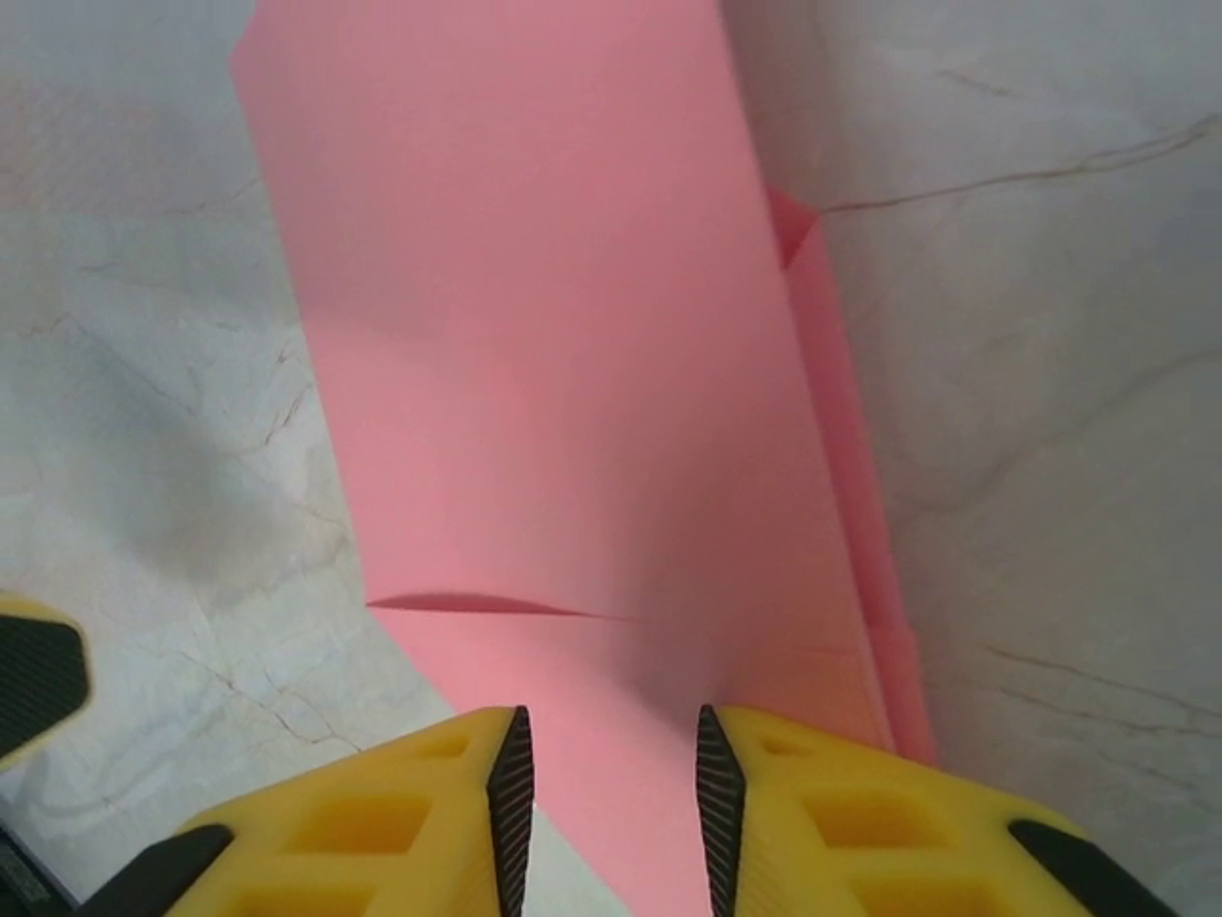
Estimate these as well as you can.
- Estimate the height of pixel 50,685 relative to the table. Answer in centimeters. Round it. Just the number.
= 4
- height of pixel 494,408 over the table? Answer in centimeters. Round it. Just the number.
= 0
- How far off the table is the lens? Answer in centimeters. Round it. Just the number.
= 8
